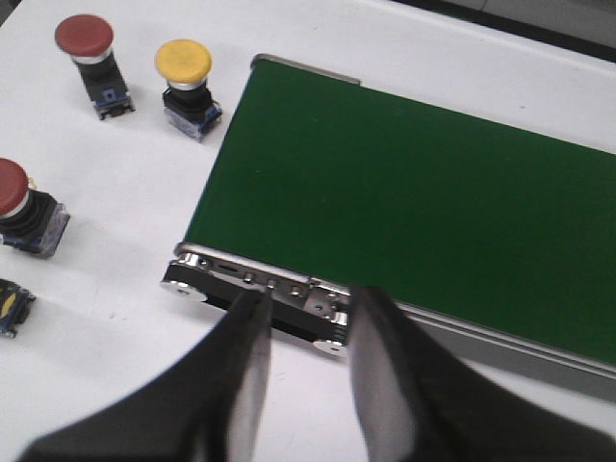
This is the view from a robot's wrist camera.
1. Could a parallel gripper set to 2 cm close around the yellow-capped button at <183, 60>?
no
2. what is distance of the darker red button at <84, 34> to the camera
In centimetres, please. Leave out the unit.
32.6
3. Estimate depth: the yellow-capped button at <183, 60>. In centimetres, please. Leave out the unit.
32.4
